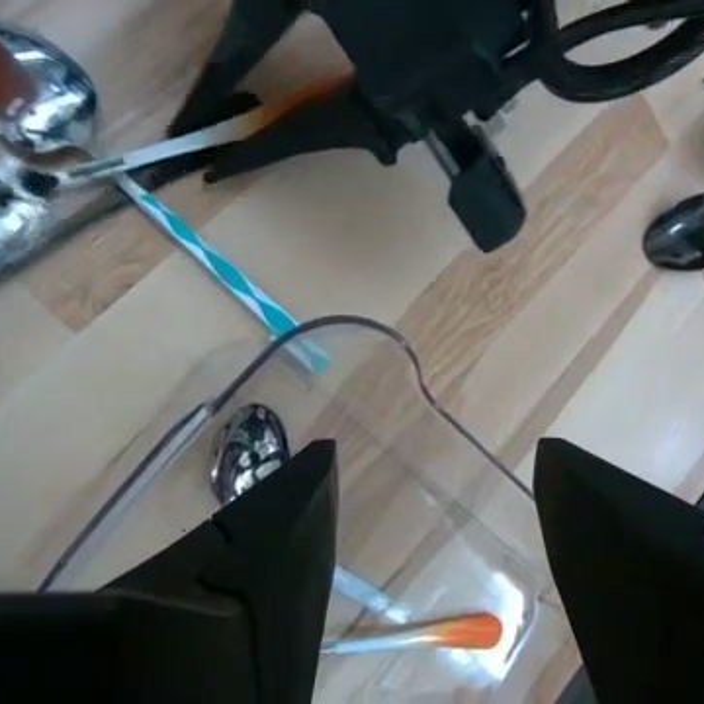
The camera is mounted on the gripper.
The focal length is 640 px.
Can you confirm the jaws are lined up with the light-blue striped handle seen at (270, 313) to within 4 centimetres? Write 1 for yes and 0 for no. 0
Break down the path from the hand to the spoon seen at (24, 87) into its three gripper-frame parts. 13.6 centimetres left, 7.0 centimetres up, 14.4 centimetres forward.
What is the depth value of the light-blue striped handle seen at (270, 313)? 27.3 centimetres.
